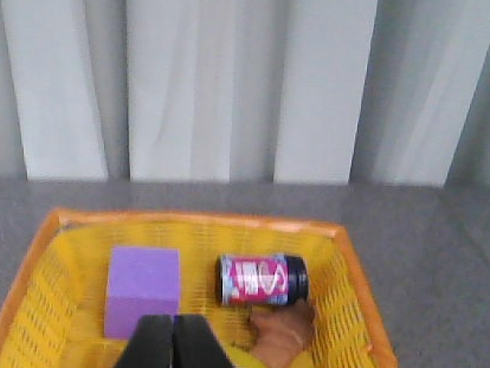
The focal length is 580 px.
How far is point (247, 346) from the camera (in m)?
0.50
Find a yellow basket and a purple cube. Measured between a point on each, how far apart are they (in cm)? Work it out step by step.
Yellow basket: pixel (45, 341), depth: about 47.6 cm
Purple cube: pixel (144, 273), depth: about 49.0 cm
Offset in the image plane: about 9.6 cm
Depth offset = 49.0 - 47.6 = 1.4 cm
Total distance = sqrt(offset in the image plane^2 + depth offset^2) = sqrt(9.6^2 + 1.4^2) = 9.7 cm
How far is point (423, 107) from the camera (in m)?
0.67
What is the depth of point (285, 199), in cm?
70.1
